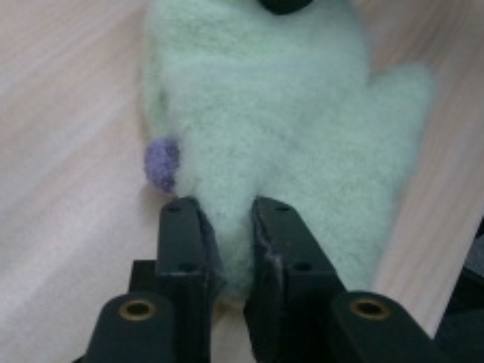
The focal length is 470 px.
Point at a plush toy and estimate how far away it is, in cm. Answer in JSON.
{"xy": [276, 121], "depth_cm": 10.4}
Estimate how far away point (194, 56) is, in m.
0.122
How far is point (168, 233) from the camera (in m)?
0.084
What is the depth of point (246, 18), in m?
0.129
